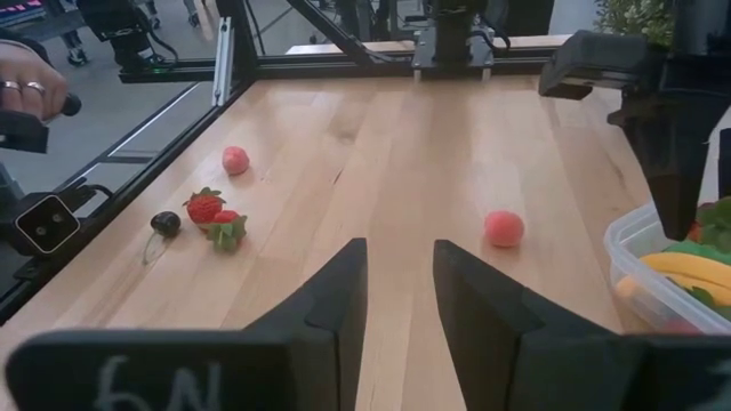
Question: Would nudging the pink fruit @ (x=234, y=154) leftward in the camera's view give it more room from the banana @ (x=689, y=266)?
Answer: yes

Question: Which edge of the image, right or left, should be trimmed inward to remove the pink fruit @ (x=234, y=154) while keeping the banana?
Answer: left

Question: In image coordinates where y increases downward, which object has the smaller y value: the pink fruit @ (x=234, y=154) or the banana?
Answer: the pink fruit

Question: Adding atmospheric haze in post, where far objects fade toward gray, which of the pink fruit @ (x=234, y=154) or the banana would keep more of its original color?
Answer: the banana

